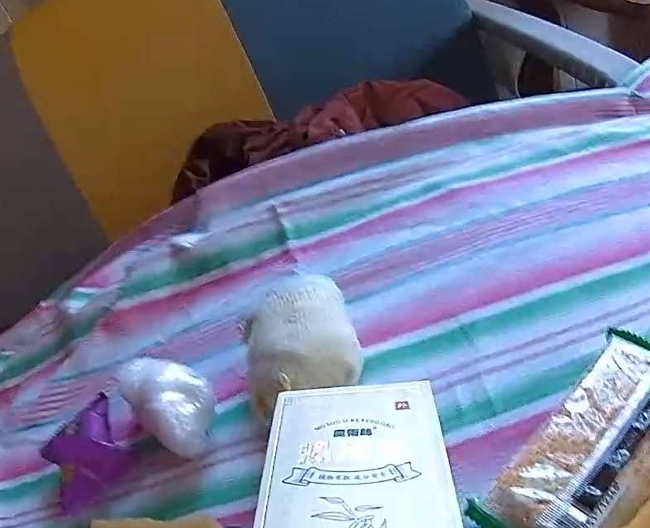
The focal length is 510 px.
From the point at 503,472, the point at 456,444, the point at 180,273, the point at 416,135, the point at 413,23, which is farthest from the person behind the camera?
the point at 413,23

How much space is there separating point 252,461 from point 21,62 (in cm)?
90.2

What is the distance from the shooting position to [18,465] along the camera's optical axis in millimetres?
289

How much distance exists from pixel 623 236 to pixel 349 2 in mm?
667

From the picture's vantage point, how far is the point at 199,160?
0.606 m

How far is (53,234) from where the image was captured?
35.54 inches

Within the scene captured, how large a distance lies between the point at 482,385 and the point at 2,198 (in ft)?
3.229

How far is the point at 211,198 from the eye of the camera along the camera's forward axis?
40.0 cm

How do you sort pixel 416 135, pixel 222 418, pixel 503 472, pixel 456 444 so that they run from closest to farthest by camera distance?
pixel 503 472 → pixel 456 444 → pixel 222 418 → pixel 416 135

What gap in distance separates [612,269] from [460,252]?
0.289 ft

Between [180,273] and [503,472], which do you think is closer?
[503,472]

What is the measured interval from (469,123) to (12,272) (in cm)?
94.2

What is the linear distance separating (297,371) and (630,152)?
28.4 cm

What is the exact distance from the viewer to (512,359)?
0.722 feet

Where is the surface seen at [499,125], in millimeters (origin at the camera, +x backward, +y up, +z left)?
(-388, 119, -137)

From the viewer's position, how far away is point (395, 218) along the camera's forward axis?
1.096ft

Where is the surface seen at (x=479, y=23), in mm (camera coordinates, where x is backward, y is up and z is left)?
(-767, 425, -243)

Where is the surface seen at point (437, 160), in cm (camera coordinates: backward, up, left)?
(-37.2, 8.1, -8.2)

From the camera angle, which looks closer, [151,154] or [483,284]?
[483,284]

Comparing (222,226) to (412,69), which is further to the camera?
(412,69)

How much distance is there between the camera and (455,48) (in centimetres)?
79.4

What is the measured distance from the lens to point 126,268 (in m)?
0.378

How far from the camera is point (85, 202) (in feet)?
2.887
